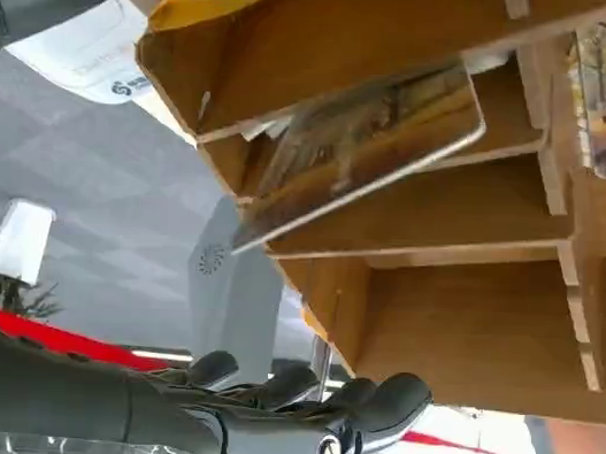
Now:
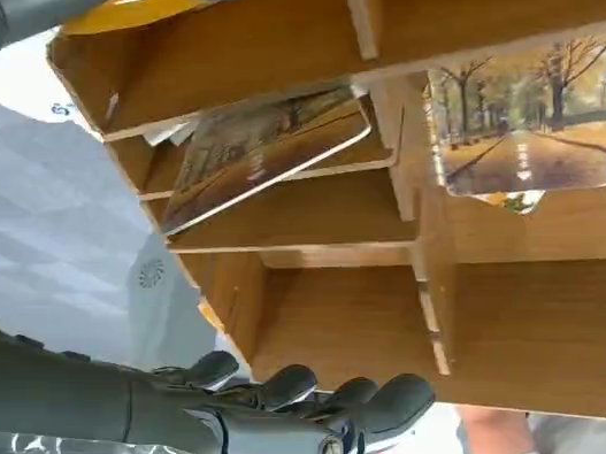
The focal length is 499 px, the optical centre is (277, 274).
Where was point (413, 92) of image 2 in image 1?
[559, 55]
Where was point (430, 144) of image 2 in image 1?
[575, 117]
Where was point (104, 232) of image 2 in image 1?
[163, 219]
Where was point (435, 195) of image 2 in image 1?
[581, 180]
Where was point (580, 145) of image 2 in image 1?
out of view
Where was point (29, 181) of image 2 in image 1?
[92, 171]
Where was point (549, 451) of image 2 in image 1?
out of view
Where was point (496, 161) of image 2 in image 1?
out of view
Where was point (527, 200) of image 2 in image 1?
out of view
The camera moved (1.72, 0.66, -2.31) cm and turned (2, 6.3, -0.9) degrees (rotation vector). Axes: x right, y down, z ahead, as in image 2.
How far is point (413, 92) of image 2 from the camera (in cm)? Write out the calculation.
In image 1: (559, 55)
Lens distortion: small
Corrected for the turn = (559, 55) rotated by (-2, -6.3, 0.9) degrees = (490, 90)
Disparity in x = 490 − 413 = 77 px
Pixels from centre = 490 − 277 = 213 px
Depth = (focal length × move right − pixels from centre × move ahead) / disparity = (499 × 1.72 − 213 × (-2.31)) / 77 = (858.28 − (-492.03)) / 77 = 1350.31 / 77 = 17.5 cm
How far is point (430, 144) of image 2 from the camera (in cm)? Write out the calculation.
In image 1: (575, 117)
Lens distortion: small
Corrected for the turn = (575, 117) rotated by (-2, -6.3, 0.9) degrees = (505, 148)
Disparity in x = 505 − 430 = 75 px
Pixels from centre = 505 − 277 = 228 px
Depth = (focal length × move right − pixels from centre × move ahead) / disparity = (499 × 1.72 − 228 × (-2.31)) / 75 = (858.28 − (-526.68)) / 75 = 1384.96 / 75 = 18.5 cm
